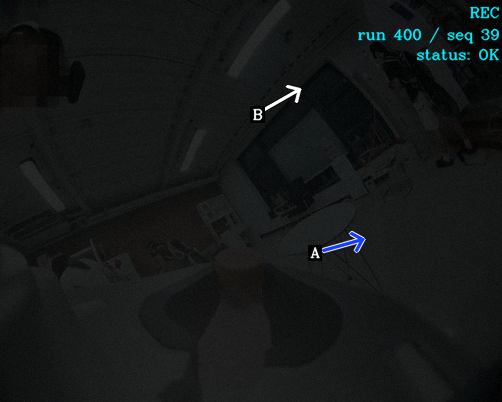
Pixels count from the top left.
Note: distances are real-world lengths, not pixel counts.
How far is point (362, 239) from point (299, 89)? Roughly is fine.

3.2 m

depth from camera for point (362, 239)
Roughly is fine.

1.3 m

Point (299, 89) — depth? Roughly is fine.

2.5 m

